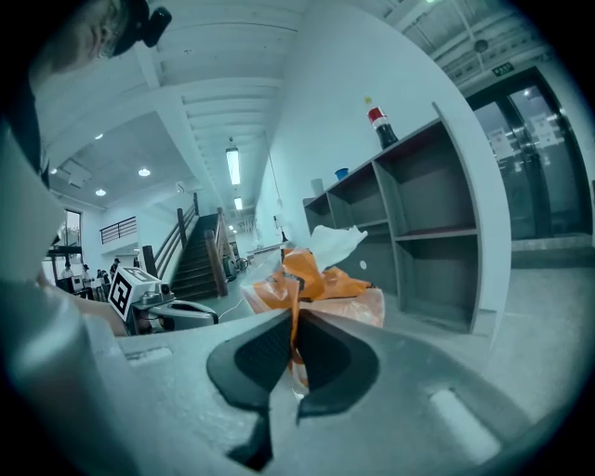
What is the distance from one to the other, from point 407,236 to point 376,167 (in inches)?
9.65

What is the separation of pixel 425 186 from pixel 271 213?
2.460 m

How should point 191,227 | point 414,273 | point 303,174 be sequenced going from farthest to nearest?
point 191,227, point 303,174, point 414,273

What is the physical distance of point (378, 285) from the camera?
651mm

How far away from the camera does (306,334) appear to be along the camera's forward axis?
91 millimetres

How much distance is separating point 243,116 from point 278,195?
1.301m

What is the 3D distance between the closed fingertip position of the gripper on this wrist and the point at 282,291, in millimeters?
13

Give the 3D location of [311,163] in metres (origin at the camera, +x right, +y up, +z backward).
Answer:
(0.098, 0.592, -1.008)

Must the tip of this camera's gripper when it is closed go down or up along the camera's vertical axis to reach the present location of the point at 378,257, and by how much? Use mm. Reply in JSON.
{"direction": "down", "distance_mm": 37}

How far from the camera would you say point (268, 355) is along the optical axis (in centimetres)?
7.1

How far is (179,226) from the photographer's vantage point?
3.648m

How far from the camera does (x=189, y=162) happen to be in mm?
1799

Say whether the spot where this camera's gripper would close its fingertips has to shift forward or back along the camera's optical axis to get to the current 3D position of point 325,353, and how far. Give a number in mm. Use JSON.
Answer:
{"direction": "back", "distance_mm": 34}

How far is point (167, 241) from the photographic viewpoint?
2.876m

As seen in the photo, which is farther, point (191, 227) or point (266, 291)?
point (191, 227)

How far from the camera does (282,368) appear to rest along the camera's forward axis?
0.080 meters

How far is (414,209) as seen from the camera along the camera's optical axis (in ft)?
1.394

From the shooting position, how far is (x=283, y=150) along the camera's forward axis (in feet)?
4.777

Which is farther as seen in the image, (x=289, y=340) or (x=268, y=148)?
(x=268, y=148)

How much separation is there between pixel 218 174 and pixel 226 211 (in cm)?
204.9

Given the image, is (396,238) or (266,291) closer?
(266,291)

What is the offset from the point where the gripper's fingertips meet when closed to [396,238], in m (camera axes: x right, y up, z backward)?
(0.321, 0.056, -0.296)

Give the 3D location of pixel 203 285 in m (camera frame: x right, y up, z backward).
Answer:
(-2.028, -0.981, -2.556)

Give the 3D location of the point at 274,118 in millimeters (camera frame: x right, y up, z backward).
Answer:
(-312, 1545, -1456)

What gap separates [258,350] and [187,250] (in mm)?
4635

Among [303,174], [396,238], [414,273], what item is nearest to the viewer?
[396,238]

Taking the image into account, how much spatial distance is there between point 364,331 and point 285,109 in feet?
5.806
